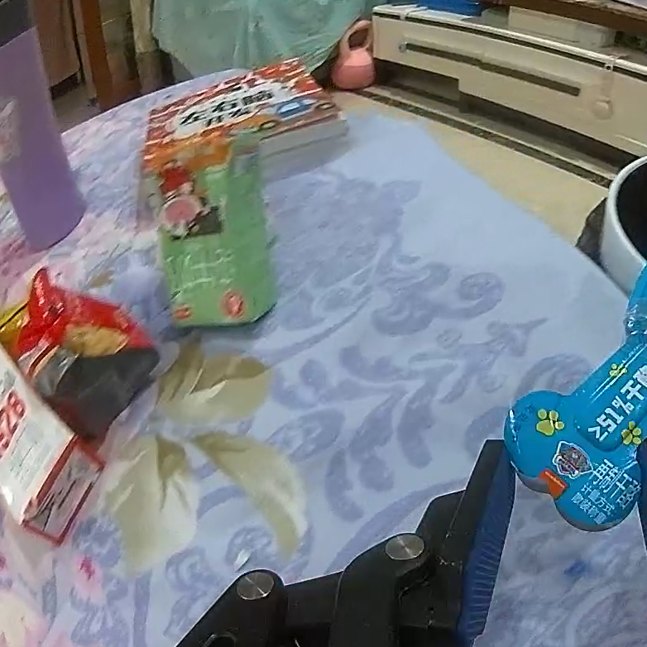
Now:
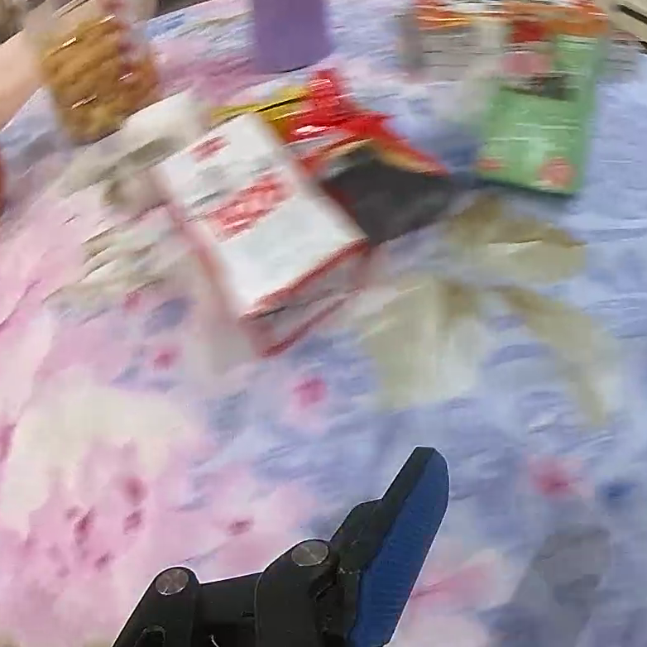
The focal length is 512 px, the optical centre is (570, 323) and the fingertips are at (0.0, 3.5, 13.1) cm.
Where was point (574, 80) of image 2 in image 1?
[222, 211]
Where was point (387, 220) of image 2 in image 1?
[117, 394]
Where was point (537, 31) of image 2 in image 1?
[180, 175]
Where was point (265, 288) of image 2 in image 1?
[25, 499]
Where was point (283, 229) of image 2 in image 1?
[27, 441]
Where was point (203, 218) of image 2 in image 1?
out of view
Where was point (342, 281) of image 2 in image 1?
[85, 468]
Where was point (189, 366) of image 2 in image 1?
[16, 564]
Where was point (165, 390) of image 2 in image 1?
[9, 587]
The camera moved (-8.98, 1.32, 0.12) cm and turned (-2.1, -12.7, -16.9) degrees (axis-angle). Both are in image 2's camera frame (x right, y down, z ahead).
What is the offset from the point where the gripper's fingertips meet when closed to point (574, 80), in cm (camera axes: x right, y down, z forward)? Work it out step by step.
Match in image 1: (222, 211)
Lens distortion: too large to triangulate
Depth ≈ 20.5 cm
Right of the camera ≈ 0.2 cm
Down from the camera ≈ -10.6 cm
From the fingertips = (right, down, depth) - fingertips = (0.2, -10.6, 20.5) - (0.0, 3.5, 13.1) = (0.2, -14.1, 7.4) cm
Would closing now pinch that exact spot? no
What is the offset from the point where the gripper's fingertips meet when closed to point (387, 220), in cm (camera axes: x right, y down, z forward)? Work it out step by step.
Match in image 1: (117, 394)
Lens distortion: too large to triangulate
Depth ≈ 18.4 cm
Right of the camera ≈ -7.0 cm
Down from the camera ≈ -3.9 cm
From the fingertips = (right, down, depth) - fingertips = (-7.0, -3.9, 18.4) - (0.0, 3.5, 13.1) = (-7.0, -7.4, 5.3) cm
Would closing now pinch that exact spot? no
